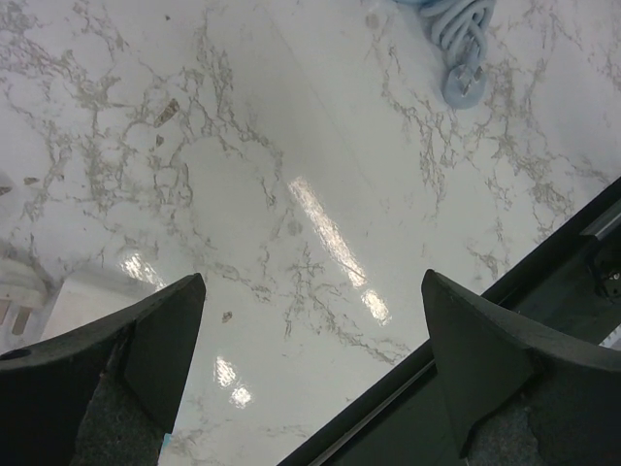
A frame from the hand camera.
Width of the round blue socket at (x=464, y=86) please.
Maybe 1.3in.
Depth estimate for the round blue socket at (x=464, y=86), please.
The camera is 13.2in from the round blue socket at (x=464, y=86).
